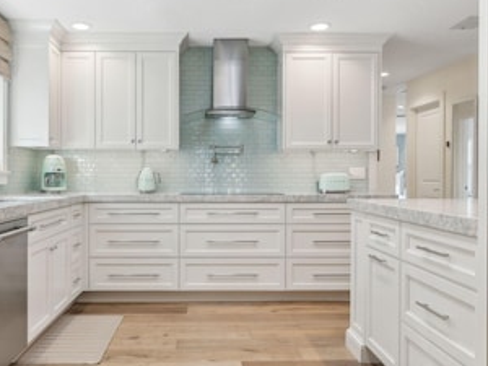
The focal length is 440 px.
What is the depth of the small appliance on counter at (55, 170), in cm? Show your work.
Endpoints: (54, 153), (54, 192)
True size ≈ 36.6 cm
Size in pixels = 192 - 153 = 39 px
Depth = focal length × true size / size in pixels = 440 × 36.6 / 39 = 412.9 cm
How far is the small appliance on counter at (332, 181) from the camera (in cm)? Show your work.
Endpoints: (317, 183), (350, 182)
True size ≈ 31.8 cm
Size in pixels = √((350 - 317)² + (183 - 182)²) = 33 px
Depth = focal length × true size / size in pixels = 440 × 31.8 / 33 = 424.0 cm
